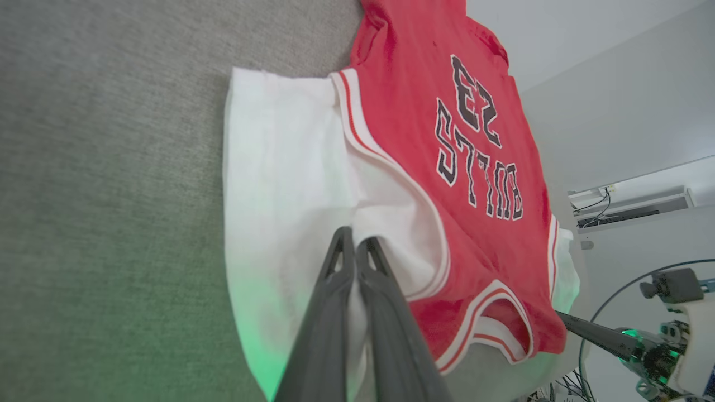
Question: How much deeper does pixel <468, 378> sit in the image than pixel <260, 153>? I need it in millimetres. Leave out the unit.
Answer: 95

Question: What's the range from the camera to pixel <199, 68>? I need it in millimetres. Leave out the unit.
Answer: 111

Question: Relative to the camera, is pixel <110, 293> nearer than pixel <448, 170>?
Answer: Yes

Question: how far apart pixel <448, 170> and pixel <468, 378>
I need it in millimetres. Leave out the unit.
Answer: 161

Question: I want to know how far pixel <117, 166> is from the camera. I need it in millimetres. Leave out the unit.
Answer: 91

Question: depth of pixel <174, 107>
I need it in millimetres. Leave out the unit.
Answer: 103

